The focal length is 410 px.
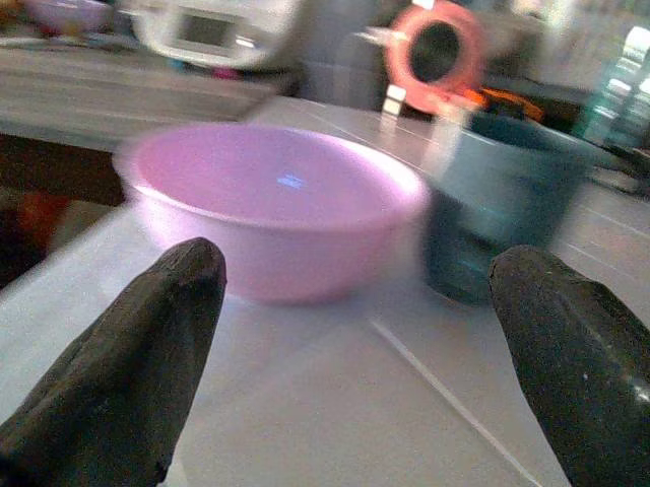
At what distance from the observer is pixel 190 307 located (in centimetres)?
7.6

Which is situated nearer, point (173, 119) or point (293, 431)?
point (293, 431)

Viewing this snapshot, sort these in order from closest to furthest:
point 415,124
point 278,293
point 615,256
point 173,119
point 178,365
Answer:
1. point 178,365
2. point 278,293
3. point 615,256
4. point 173,119
5. point 415,124

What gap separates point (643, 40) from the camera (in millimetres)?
546

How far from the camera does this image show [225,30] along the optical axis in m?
0.711

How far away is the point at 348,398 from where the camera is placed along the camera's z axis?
152 mm

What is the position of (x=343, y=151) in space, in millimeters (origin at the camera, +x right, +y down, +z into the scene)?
(12, -58, 267)

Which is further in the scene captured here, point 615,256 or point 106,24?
point 106,24

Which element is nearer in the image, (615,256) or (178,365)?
(178,365)

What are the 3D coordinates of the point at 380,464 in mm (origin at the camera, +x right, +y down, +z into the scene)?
(18, 72, 130)

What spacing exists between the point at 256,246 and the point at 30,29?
3.182 ft

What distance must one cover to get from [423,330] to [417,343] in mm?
10

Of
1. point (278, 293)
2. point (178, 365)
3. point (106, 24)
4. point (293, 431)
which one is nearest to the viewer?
point (178, 365)

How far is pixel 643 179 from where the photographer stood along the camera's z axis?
18.21 inches

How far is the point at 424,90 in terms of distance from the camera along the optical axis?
24.73 inches

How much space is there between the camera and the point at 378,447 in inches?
5.33

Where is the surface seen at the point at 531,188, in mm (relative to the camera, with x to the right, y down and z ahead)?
(97, -24, 192)

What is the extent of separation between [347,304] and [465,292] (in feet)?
0.217

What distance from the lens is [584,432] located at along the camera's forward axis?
6.7cm

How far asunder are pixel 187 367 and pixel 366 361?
0.350 ft

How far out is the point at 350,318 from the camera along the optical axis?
194mm

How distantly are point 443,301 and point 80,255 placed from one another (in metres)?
0.188

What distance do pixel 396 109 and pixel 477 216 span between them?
0.497 meters
